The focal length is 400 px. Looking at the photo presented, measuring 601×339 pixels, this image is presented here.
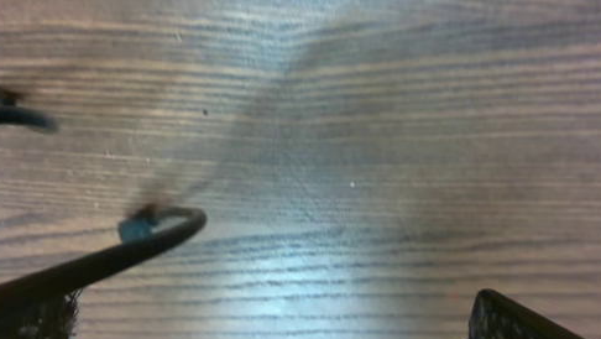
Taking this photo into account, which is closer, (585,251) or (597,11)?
(597,11)

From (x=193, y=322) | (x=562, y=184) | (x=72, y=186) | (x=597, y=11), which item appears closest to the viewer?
(x=597, y=11)

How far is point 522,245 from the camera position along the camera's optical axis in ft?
0.606

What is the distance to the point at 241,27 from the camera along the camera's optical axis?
0.541ft

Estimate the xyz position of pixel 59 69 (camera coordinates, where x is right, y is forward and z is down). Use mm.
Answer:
(-111, 177, -46)

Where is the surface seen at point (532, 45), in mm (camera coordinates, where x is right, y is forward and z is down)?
(89, 159, -48)

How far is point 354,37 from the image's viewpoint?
0.534 feet

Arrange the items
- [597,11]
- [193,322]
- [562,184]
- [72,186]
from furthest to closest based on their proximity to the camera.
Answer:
[193,322] → [72,186] → [562,184] → [597,11]

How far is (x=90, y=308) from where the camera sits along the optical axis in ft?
0.718

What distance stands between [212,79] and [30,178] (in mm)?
111

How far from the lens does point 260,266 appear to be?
20.0cm

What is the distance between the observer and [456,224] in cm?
18.4

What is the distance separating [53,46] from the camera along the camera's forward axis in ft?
0.569

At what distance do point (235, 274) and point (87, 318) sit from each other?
95mm

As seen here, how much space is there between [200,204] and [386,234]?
8.9 centimetres

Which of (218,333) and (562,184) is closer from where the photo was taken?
(562,184)

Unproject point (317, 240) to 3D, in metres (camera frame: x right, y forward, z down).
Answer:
(0.008, 0.193, 0.034)

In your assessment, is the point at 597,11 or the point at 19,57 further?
the point at 19,57

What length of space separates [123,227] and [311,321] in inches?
4.23

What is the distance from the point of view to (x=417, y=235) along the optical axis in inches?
7.39

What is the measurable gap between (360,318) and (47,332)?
0.501ft

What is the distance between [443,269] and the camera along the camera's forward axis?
192mm

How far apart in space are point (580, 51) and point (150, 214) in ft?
0.649
